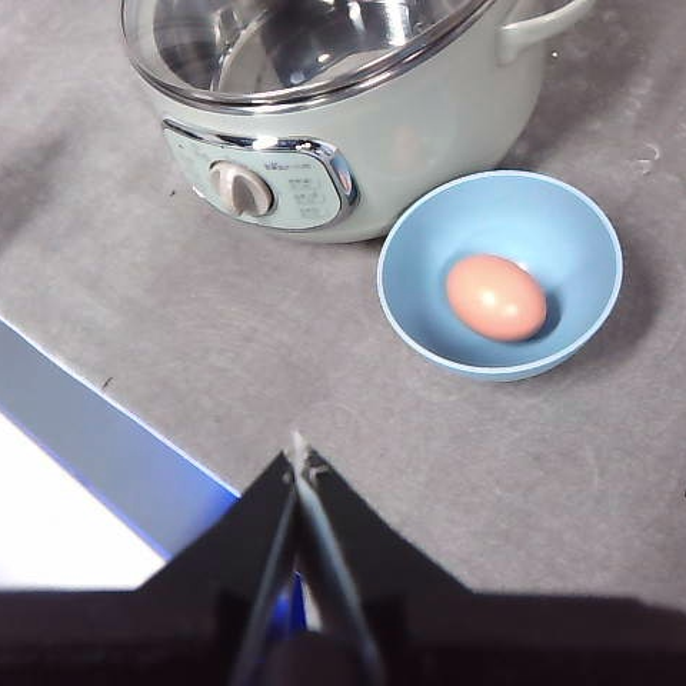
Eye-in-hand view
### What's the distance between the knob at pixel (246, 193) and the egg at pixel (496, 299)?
149 mm.

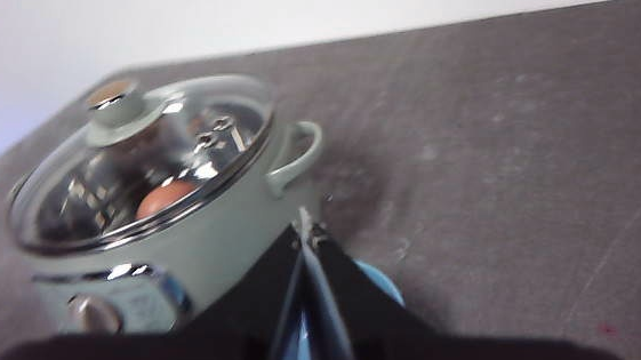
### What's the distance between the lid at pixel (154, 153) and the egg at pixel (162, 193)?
70 mm.

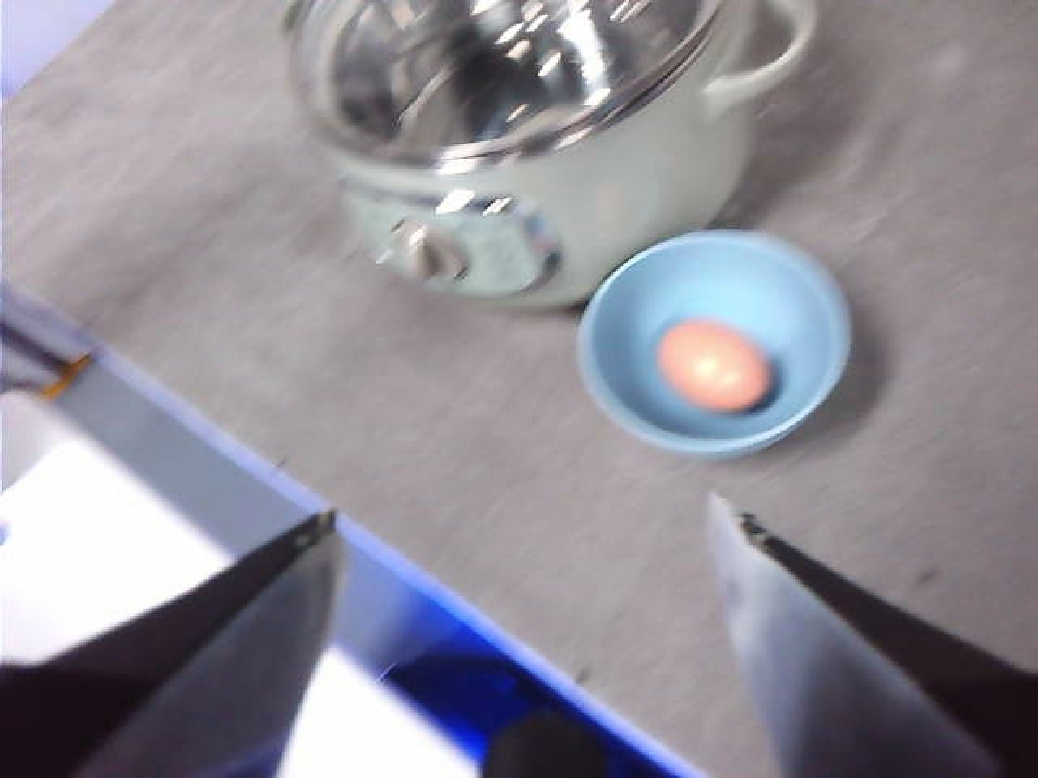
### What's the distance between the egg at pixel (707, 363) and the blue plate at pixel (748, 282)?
52 mm.

